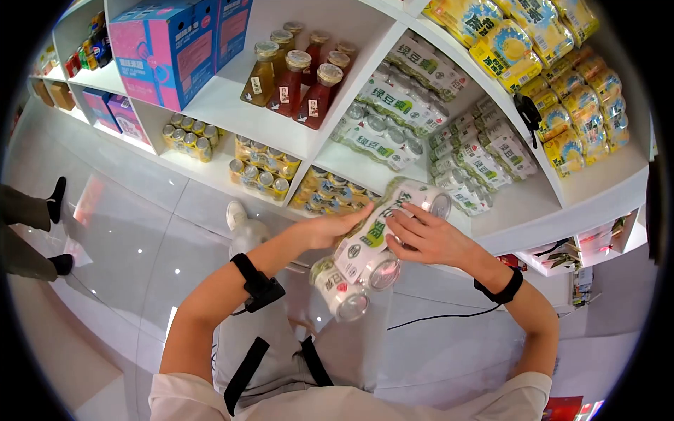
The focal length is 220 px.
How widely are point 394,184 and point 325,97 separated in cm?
31.3

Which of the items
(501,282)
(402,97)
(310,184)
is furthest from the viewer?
(310,184)

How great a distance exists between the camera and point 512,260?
1228 millimetres

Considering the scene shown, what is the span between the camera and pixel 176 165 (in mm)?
794

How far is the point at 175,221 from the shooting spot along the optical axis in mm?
821

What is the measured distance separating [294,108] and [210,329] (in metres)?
0.538

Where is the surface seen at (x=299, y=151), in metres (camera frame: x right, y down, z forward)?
(-0.096, -0.153, 0.540)

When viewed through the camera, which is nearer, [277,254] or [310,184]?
[277,254]

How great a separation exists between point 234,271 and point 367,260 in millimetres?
186

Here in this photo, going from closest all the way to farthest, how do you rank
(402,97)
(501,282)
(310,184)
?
(501,282) < (402,97) < (310,184)

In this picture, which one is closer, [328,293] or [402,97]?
[328,293]

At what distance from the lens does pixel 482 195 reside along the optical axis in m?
0.661

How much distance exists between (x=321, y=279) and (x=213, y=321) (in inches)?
7.05

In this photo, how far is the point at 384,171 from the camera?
2.071 ft

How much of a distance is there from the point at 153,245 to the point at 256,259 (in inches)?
34.05

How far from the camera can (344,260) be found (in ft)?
1.095

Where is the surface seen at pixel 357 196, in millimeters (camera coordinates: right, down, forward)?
(67, -44, 706)

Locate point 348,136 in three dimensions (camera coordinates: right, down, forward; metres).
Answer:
(0.031, -0.199, 0.564)

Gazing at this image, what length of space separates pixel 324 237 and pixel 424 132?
420mm

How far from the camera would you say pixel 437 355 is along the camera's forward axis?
49.34 inches

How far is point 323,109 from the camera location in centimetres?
52.9

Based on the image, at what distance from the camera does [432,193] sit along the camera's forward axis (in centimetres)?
30.0
